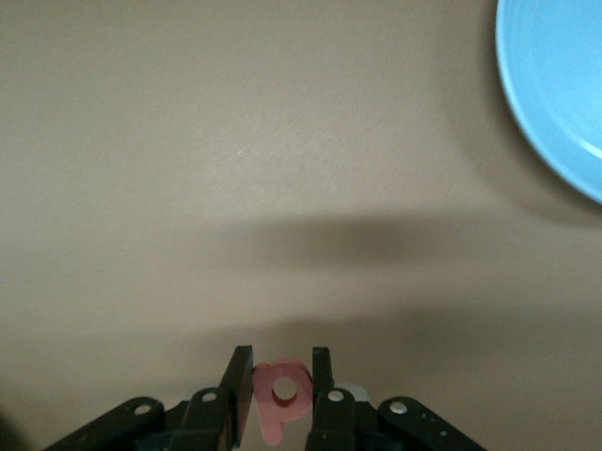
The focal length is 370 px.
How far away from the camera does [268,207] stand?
213mm

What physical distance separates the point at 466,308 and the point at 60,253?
9.74 inches

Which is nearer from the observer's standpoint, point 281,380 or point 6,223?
point 281,380

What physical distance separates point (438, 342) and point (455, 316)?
0.061 ft

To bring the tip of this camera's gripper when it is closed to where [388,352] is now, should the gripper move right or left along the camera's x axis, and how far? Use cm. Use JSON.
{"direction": "right", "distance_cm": 6.1}

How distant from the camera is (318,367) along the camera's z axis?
0.459 ft

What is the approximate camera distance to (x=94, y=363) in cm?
22.9

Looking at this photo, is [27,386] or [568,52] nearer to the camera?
[568,52]

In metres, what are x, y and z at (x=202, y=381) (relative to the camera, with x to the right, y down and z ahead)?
(-0.063, 0.095, 0.226)

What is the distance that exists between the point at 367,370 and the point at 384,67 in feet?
0.58

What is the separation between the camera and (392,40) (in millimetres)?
200

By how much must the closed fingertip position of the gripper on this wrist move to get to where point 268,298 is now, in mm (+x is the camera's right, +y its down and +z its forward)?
(-11, -21, 54)

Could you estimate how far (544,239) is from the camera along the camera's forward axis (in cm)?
20.6

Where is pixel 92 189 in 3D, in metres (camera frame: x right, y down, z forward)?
(-0.127, -0.024, 0.218)

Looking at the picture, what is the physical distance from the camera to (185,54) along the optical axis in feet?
0.68

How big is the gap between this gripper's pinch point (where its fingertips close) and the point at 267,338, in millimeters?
58

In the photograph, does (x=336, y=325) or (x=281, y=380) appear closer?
(x=281, y=380)

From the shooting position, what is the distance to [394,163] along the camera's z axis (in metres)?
0.21

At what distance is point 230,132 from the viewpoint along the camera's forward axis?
210 mm

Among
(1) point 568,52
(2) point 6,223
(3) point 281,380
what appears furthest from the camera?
(2) point 6,223

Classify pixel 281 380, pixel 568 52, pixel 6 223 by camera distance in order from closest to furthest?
pixel 281 380, pixel 568 52, pixel 6 223

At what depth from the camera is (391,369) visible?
0.716 feet

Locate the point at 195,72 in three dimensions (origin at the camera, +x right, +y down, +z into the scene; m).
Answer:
(-0.062, -0.090, 0.208)

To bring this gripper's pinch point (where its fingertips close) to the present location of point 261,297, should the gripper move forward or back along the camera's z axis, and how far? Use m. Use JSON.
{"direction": "forward", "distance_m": 0.054}

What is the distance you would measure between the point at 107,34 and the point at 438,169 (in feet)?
0.67

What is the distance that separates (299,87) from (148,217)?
117mm

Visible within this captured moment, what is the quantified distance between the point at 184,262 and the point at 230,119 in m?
0.09
